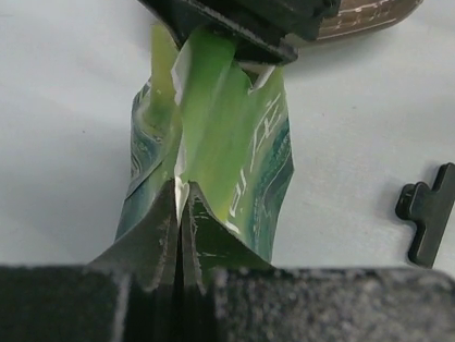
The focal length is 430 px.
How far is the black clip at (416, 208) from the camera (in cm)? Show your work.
True span ≈ 4.4 cm
Edges: (399, 202), (448, 219)
Span in the image = sqrt((448 - 399)^2 + (219 - 202)^2) = 52 px
Distance = focal length * true span / span in the image = 430 * 4.4 / 52 = 36.4 cm
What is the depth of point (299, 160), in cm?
42.5
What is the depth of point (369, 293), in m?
0.033
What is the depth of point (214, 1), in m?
0.144
